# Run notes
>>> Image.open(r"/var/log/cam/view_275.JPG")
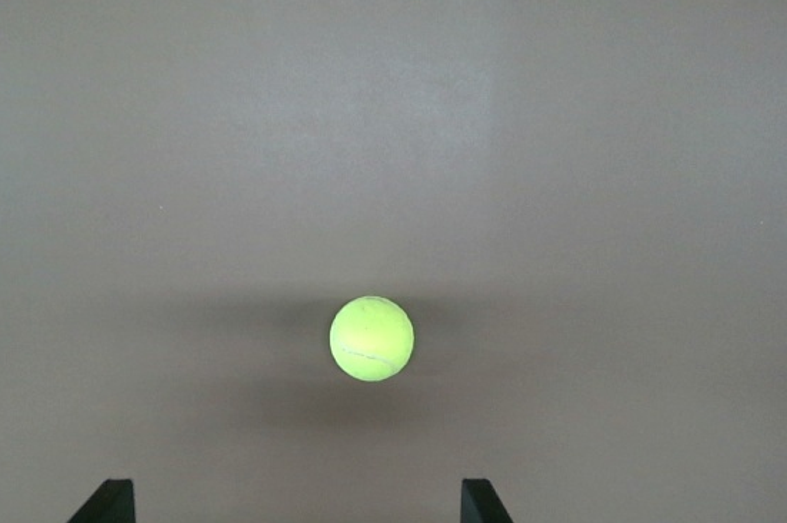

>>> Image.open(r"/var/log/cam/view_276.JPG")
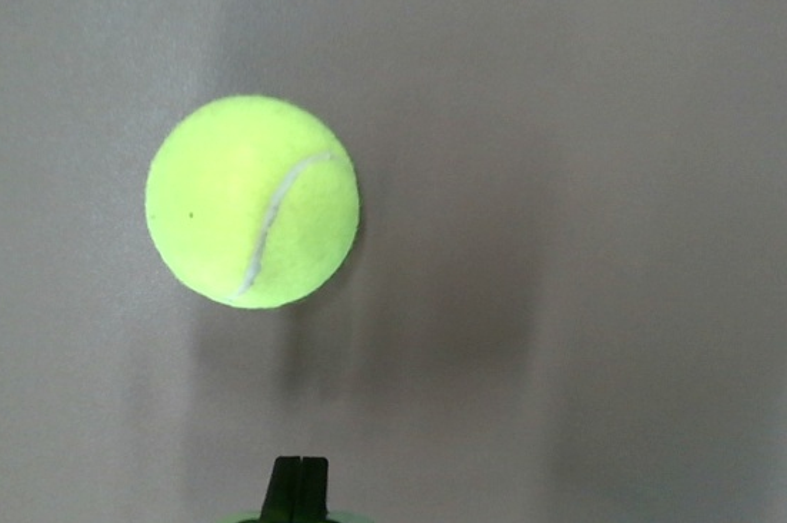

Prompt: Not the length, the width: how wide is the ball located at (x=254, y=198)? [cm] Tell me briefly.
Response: Approximately 6.5 cm.

